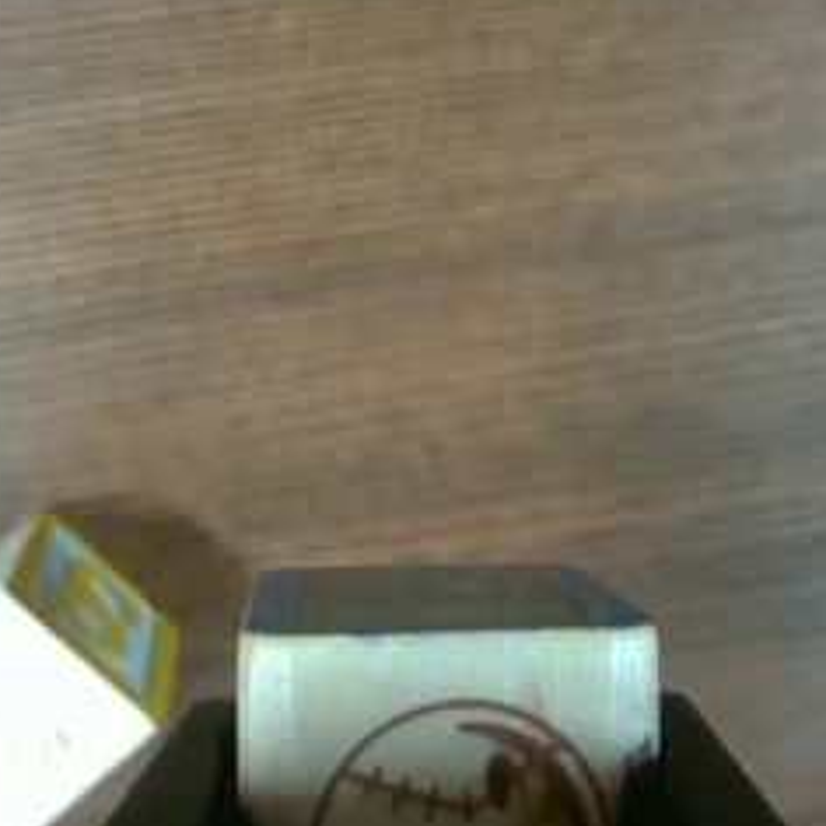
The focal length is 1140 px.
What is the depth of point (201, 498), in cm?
17.8
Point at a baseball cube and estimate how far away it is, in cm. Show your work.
Pixel: (453, 680)
Edge pixels: (239, 778), (621, 778)
Span in the image = 621 - 239 = 382 px
Physical span ≈ 2.7 cm
Depth = focal length × physical span / span in the image = 1140 × 2.7 / 382 = 8.1 cm
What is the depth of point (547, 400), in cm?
18.2
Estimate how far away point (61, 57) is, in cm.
16.0
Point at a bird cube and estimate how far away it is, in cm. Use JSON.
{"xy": [15, 698], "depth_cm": 14.9}
